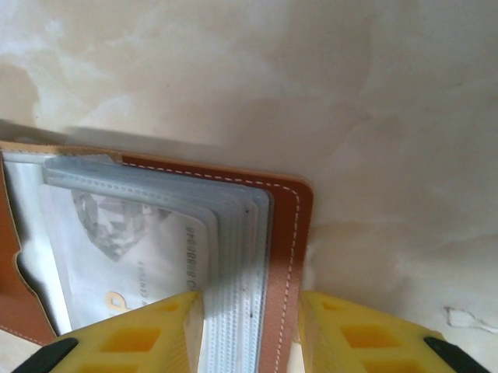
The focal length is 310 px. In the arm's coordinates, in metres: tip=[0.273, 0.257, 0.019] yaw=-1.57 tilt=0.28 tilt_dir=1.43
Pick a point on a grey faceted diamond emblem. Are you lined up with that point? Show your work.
Grey faceted diamond emblem: at (117, 221)
Going straight down, the gripper lands at: (254, 297)
Offset right in the image ≈ -0.039 m
Offset up in the image ≈ 0.026 m
Image right, in the arm's axes = (cos(yaw), sin(yaw)) = (cos(-1.57), sin(-1.57)) = (0.001, -1.000)
Image up, in the arm's axes = (-sin(yaw), cos(yaw)) = (1.000, 0.001)
Move = offset right × image right + offset up × image up = -0.039 × (0.001, -1.000) + 0.026 × (1.000, 0.001) = (0.026, 0.039) m
Target = tip + move = (0.273, 0.257) + (0.026, 0.039) = (0.299, 0.296) m
Distance to move = √(0.026² + 0.039²) = 0.047 m
Lined up (within 0.02 m)? 0.047 ≥ 0.02, so no
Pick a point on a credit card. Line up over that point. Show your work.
Credit card: at (133, 257)
Going straight down, the gripper lands at: (254, 297)
Offset right in the image ≈ -0.036 m
Offset up in the image ≈ 0.014 m
Image right, in the arm's axes = (cos(yaw), sin(yaw)) = (cos(-1.57), sin(-1.57)) = (0.001, -1.000)
Image up, in the arm's axes = (-sin(yaw), cos(yaw)) = (1.000, 0.001)
Move = offset right × image right + offset up × image up = -0.036 × (0.001, -1.000) + 0.014 × (1.000, 0.001) = (0.014, 0.036) m
Target = tip + move = (0.273, 0.257) + (0.014, 0.036) = (0.287, 0.293) m
Distance to move = √(0.014² + 0.036²) = 0.039 m
Already lined up (within 0.02 m)? 0.039 ≥ 0.02, so no
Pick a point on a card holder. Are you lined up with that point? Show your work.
Card holder: at (287, 234)
Going straight down, the gripper lands at: (254, 297)
Offset right in the image ≈ 0.009 m
Offset up in the image ≈ 0.022 m
Image right, in the arm's axes = (cos(yaw), sin(yaw)) = (cos(-1.57), sin(-1.57)) = (0.001, -1.000)
Image up, in the arm's axes = (-sin(yaw), cos(yaw)) = (1.000, 0.001)
Move = offset right × image right + offset up × image up = 0.009 × (0.001, -1.000) + 0.022 × (1.000, 0.001) = (0.022, -0.009) m
Target = tip + move = (0.273, 0.257) + (0.022, -0.009) = (0.295, 0.248) m
Distance to move = √(0.022² + (-0.009)²) = 0.024 m
Lined up (within 0.02 m)? 0.024 ≥ 0.02, so no
